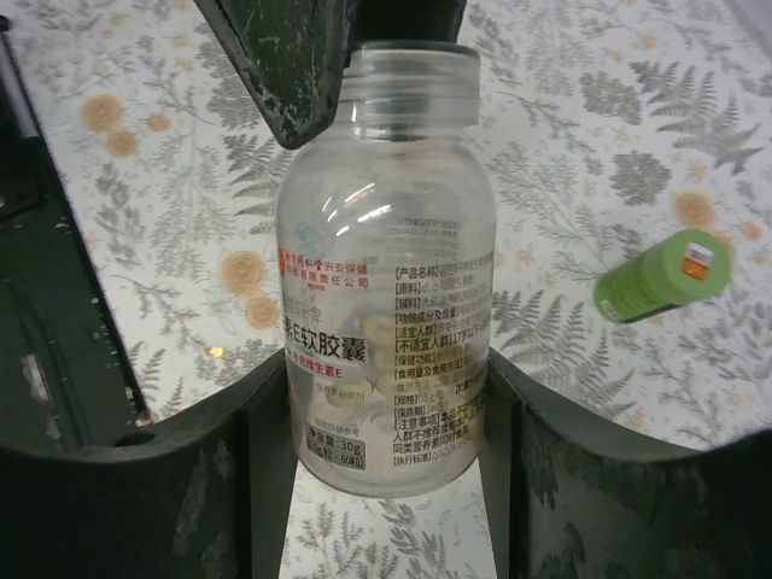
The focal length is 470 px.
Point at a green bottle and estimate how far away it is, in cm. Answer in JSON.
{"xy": [684, 270], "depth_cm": 32.1}
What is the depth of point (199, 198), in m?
0.432
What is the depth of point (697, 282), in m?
0.320
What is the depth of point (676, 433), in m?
0.400
